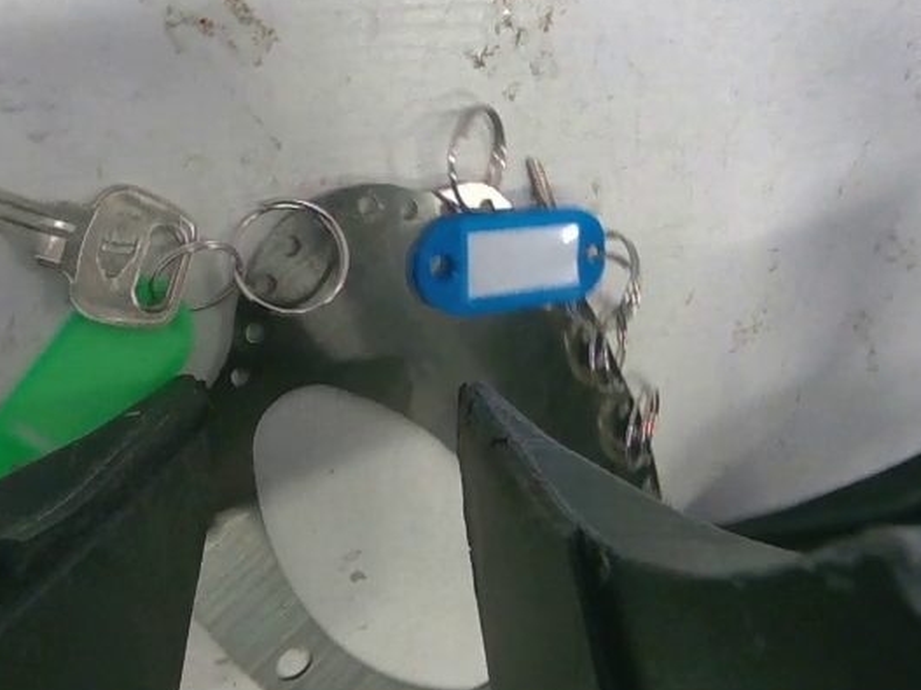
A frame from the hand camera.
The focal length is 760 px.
Operator: Suppose the green-tagged key at (102, 367) and the blue-tagged key at (512, 261) trade spots. Would the green-tagged key at (102, 367) then be the one farther left in the image?
a: yes
b: no
Robot: b
Operator: In a y-up frame laid over the photo, is the y component of the offset vector from the blue-tagged key at (512, 261) toward the green-tagged key at (102, 367) negative or positive?
a: negative
b: positive
Robot: a
Operator: If a tracker's offset is estimated x minus true x (rightward positive), and it put the estimate on the blue-tagged key at (512, 261) when the truth was the green-tagged key at (102, 367), is the offset negative or positive?
a: negative
b: positive
Robot: b
Operator: Scanning the photo from top to bottom, which of the blue-tagged key at (512, 261) or the green-tagged key at (102, 367) would you reach last?
a: the green-tagged key
b: the blue-tagged key
Robot: a
